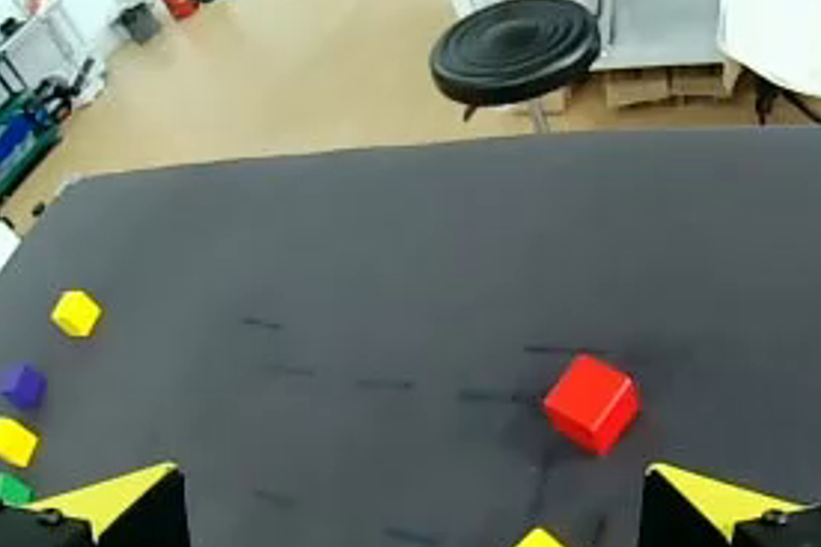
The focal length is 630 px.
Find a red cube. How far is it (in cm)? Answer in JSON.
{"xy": [590, 402], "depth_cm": 26.6}
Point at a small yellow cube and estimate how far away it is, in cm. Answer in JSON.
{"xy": [75, 313], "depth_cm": 50.9}
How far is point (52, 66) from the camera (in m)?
3.95
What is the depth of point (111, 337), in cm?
49.6
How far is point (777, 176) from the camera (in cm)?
34.2
